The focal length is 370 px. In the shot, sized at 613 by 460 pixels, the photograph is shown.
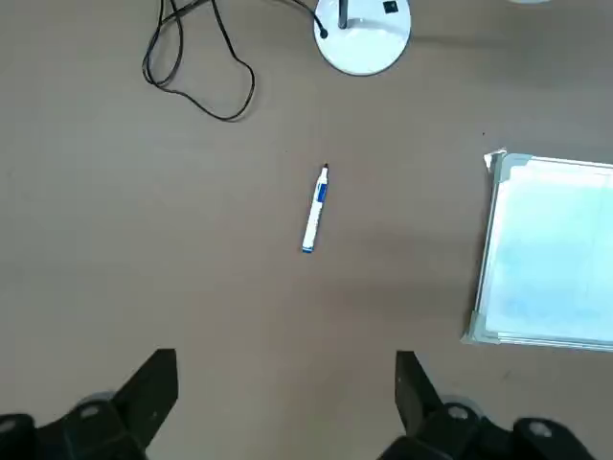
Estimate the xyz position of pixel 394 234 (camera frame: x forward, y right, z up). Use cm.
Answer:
(57.3, 13.2, 0.2)

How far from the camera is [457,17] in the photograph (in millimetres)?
536

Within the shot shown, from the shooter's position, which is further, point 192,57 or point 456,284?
point 456,284

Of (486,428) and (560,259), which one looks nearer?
(486,428)

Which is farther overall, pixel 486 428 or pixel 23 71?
pixel 23 71

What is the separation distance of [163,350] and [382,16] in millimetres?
546

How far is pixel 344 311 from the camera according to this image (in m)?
0.585

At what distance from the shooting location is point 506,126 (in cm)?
55.6

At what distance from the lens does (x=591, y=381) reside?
0.607 metres

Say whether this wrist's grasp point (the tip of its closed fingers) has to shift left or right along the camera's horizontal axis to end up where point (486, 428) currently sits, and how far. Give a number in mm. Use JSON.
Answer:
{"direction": "right", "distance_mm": 54}

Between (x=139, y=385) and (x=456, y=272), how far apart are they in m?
0.550

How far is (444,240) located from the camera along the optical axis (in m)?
0.575

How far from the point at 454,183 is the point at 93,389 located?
25.79 inches

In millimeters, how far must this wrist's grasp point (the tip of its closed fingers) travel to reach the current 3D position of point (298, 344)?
450

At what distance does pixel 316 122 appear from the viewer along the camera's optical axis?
0.551 meters

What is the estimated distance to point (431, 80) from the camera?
0.547 m

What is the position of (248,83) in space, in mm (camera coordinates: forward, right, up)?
(542, -87, 222)

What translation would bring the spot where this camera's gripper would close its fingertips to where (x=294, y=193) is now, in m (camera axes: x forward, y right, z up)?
(0.406, -0.012, 0.114)

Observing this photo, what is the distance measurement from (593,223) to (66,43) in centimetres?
83.1

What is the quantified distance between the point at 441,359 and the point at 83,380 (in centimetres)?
57.4

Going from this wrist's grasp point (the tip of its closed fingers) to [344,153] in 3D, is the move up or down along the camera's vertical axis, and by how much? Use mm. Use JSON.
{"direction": "up", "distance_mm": 173}

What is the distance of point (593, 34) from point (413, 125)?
292 millimetres

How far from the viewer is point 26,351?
0.580 m

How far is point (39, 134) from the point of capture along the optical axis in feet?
1.784

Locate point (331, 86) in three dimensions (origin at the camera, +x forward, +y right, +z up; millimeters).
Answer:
(545, 35, 219)
